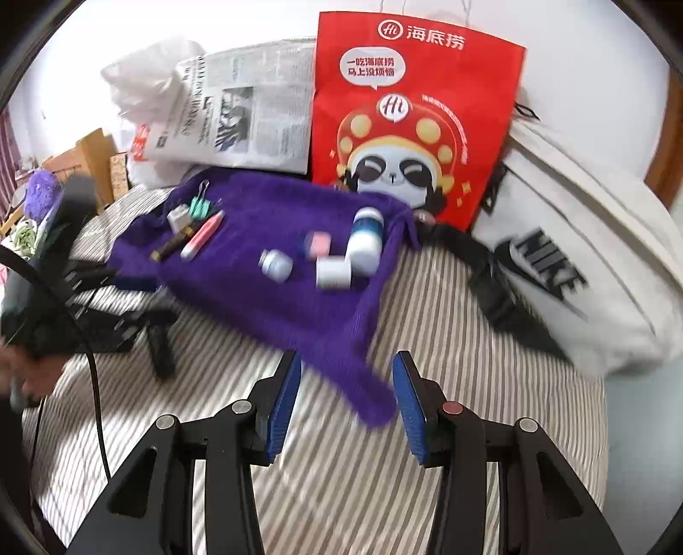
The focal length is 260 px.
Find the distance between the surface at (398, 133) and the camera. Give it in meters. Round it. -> approximately 0.26m
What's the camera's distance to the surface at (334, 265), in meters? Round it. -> approximately 0.24m
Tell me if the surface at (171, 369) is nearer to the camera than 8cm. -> no
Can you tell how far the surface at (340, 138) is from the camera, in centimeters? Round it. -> approximately 29cm
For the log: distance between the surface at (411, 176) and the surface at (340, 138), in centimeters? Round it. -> approximately 10cm
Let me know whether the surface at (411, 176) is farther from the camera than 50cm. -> no
